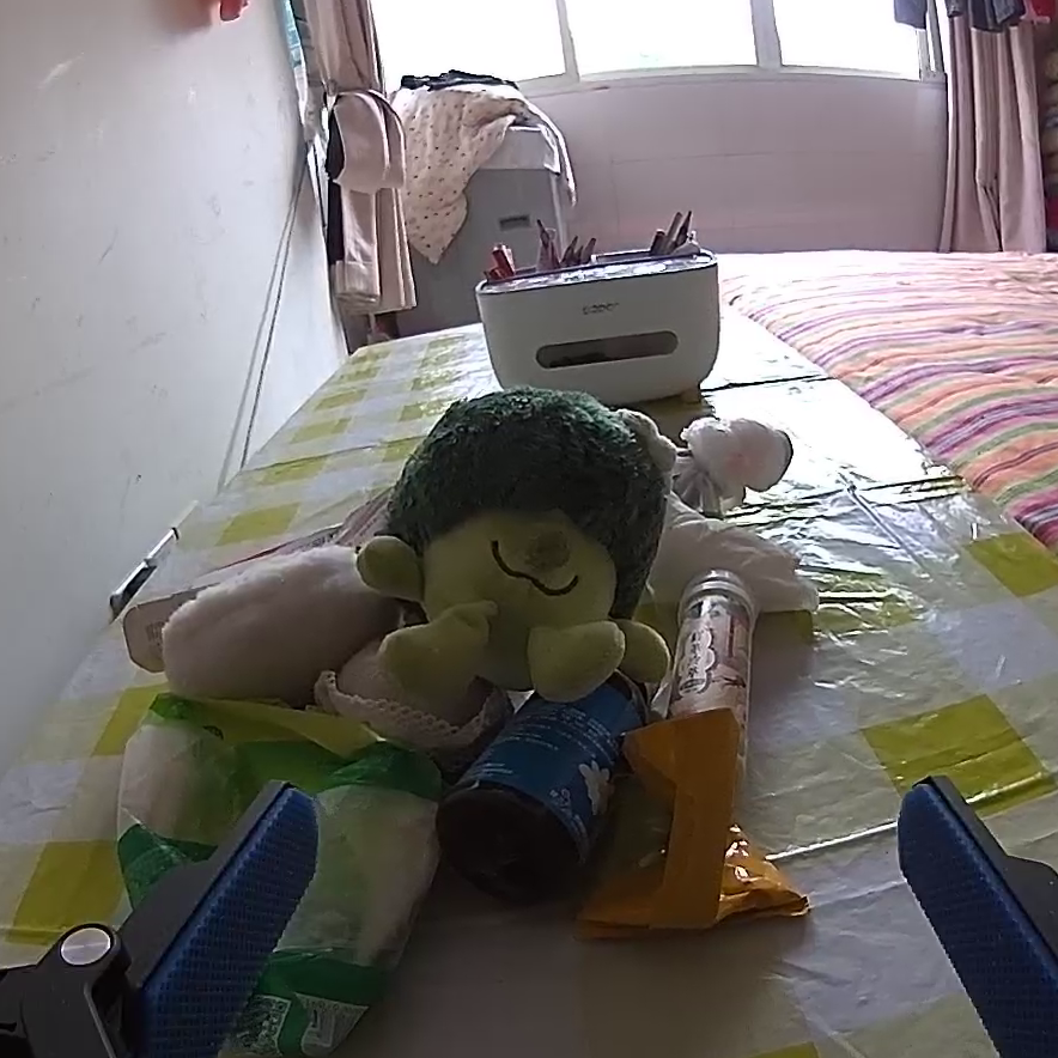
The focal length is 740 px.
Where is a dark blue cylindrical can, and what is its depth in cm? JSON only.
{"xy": [542, 800], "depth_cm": 18.8}
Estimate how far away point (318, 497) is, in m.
0.54
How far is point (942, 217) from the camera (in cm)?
254.5
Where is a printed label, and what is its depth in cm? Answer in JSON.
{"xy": [716, 650], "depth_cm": 26.4}
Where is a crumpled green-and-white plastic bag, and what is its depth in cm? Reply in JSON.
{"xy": [366, 858], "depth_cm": 19.0}
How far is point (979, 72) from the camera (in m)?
2.05
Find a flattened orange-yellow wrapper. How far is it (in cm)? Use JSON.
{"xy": [686, 835], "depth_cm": 17.4}
